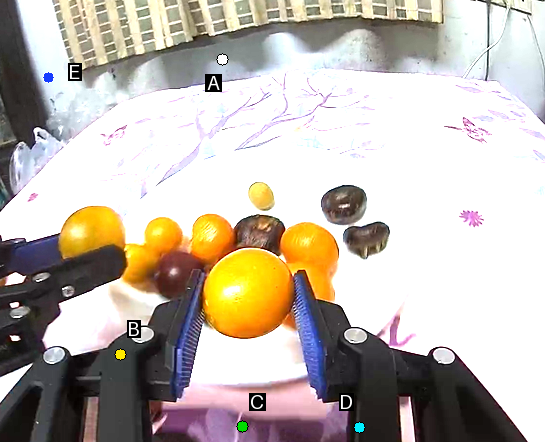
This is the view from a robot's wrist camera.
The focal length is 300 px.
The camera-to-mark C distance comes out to sixteen centimetres.
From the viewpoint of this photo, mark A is ninety-six centimetres away.
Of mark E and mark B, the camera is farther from mark E.
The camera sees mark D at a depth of five centimetres.
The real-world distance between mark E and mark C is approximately one hundred sixty-nine centimetres.
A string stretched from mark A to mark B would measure one hundred ten centimetres.
